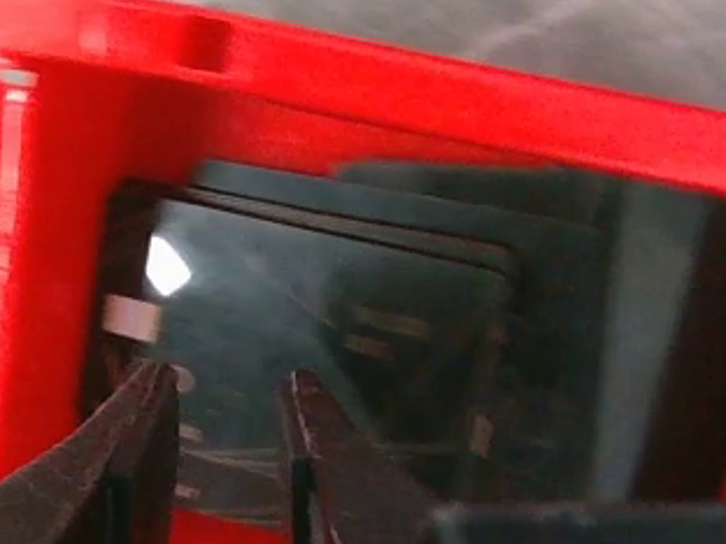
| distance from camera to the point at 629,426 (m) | 0.19 |
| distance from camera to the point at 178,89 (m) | 0.19 |
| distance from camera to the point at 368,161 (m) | 0.19 |
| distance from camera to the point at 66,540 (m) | 0.08 |
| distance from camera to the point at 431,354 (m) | 0.19 |
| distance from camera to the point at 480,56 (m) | 0.19 |
